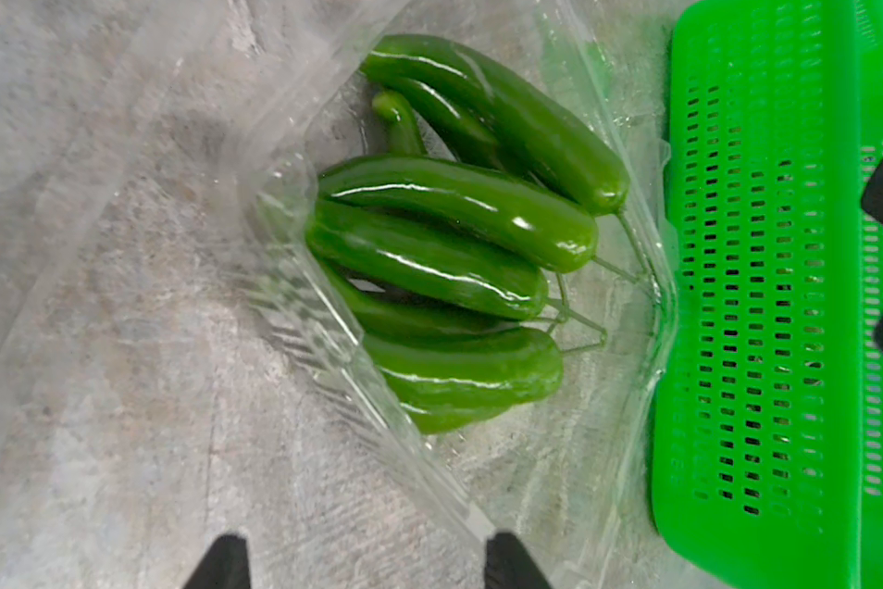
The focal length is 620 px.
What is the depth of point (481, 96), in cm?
19.7
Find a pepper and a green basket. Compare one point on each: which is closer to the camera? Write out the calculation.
Pepper: pixel (471, 199), depth ≈ 18.1 cm
Green basket: pixel (792, 427), depth ≈ 27.6 cm
Comparison: 18.1 < 27.6
Closer to the camera: pepper
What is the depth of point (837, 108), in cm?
28.3
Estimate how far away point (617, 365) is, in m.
0.33
